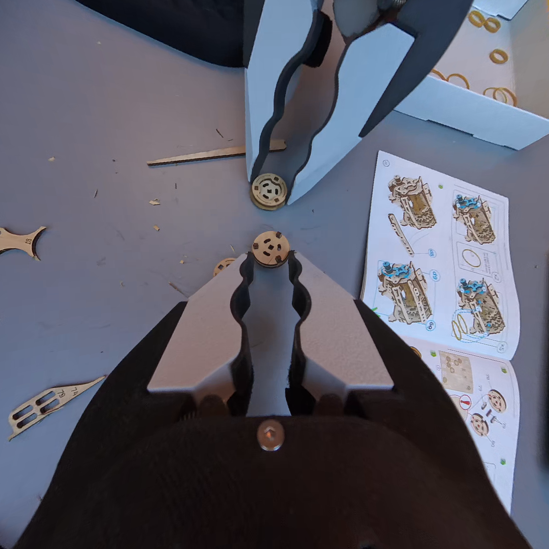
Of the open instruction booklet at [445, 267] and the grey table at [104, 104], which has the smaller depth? the grey table
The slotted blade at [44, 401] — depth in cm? 12.8 cm
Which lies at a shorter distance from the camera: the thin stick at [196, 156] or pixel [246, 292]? pixel [246, 292]
